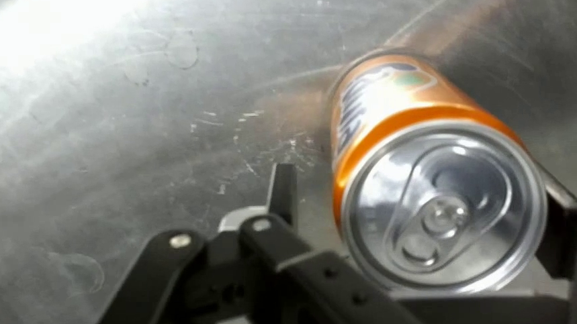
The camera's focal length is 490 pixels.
Find the distance between the bowl floor at (99, 122) and the camera. (in m) Roughly is fine. Number only. 0.24
What distance separates the spot at (527, 24) from the camera, in m? Roughly is fine. Number only. 0.21
Quick one: depth of the spot at (63, 95), in m? Roughly is fine. Number only. 0.23
I want to know how far the spot at (178, 176) is from the camera. (in m) Roughly is fine. Number only. 0.24
0.57 m: is the spot at (99, 235) farther than that from the camera? Yes or no? No.
How far apart are the bowl floor at (99, 122) and the spot at (63, 95) in real space, point to point, in m? Roughly is fine. Number only. 0.02
